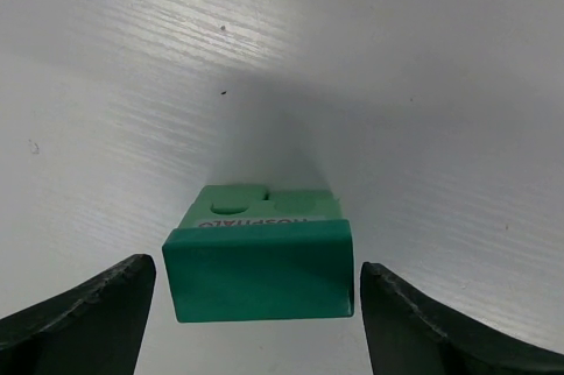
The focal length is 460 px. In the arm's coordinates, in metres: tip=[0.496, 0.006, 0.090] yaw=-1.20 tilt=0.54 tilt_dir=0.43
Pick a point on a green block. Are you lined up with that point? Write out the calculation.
Green block: at (255, 266)
Spot straight below the gripper: (254, 268)
Gap right in the image ~ 0.001 m
Gap up in the image ~ 0.004 m
Image right, in the arm's axes = (cos(yaw), sin(yaw)) = (cos(-1.20), sin(-1.20)) = (0.362, -0.932)
Image up, in the arm's axes = (-sin(yaw), cos(yaw)) = (0.932, 0.362)
Move = gap right * image right + gap up * image up = 0.001 * (0.362, -0.932) + 0.004 * (0.932, 0.362) = (0.004, 0.001) m
Goal = tip + move = (0.496, 0.006) + (0.004, 0.001) = (0.500, 0.007) m
Distance to move = sqrt(0.004**2 + 0.001**2) = 0.004 m
Lined up (within 0.02 m)? 0.004 < 0.02, so yes
